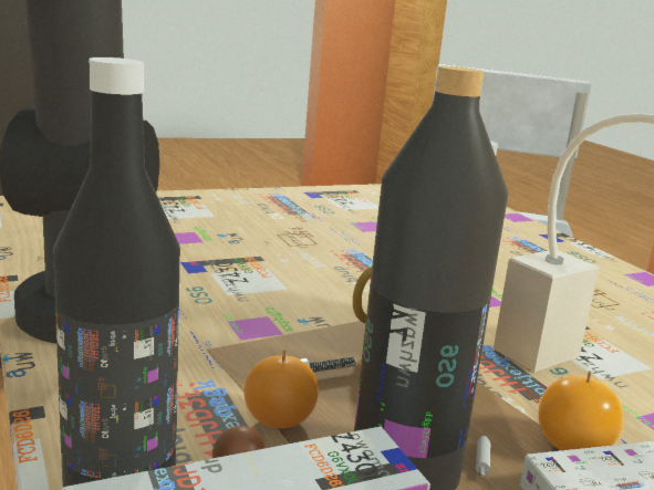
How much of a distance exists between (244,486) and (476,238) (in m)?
0.211

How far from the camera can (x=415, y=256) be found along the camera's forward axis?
480 mm

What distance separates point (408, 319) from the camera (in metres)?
0.494

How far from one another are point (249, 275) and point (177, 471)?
506mm

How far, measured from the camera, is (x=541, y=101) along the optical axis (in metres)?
1.992

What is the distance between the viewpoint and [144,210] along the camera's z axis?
446 mm

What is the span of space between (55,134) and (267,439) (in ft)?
1.115

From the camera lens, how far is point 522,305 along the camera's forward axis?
0.749 meters

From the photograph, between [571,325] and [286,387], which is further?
[571,325]

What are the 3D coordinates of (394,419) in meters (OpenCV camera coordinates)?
(0.048, 0.125, 0.521)

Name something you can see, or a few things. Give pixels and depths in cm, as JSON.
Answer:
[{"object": "bolt", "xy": [331, 364], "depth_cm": 70.7}, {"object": "bottle", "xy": [116, 298], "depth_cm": 44.1}, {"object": "plug", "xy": [483, 457], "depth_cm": 58.1}]

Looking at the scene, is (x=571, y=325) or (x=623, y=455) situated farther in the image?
(x=571, y=325)

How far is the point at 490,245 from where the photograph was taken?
48.6 cm

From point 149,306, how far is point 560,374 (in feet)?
1.544

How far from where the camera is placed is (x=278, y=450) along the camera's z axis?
470 millimetres

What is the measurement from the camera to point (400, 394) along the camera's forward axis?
51.3 centimetres

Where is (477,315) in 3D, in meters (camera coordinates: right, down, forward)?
(0.104, 0.049, 0.501)

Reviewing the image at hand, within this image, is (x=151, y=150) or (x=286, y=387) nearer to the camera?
(x=286, y=387)
